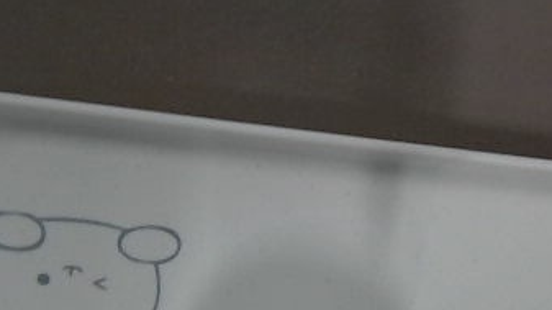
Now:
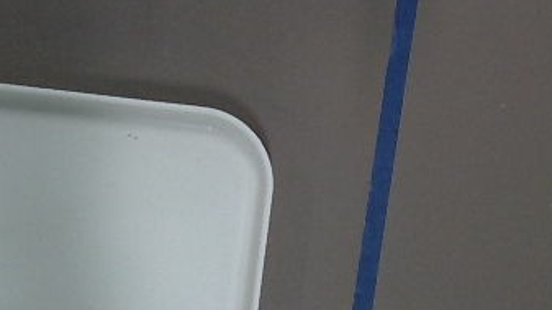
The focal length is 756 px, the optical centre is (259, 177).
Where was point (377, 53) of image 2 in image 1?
out of view
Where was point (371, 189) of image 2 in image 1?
out of view
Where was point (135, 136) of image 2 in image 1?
out of view
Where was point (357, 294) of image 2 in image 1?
out of view
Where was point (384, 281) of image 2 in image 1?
out of view
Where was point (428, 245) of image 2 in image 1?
out of view
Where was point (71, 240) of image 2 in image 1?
out of view
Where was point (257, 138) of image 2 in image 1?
out of view
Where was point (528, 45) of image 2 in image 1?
out of view
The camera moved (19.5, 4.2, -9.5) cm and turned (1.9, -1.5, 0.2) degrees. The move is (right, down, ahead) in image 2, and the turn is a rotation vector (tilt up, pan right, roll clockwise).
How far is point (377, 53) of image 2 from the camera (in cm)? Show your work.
In image 1: out of view, so can't triangulate
Depth by eye ≈ 35.5 cm
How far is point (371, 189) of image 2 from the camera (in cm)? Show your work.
In image 1: out of view, so can't triangulate
Depth by eye ≈ 36.4 cm
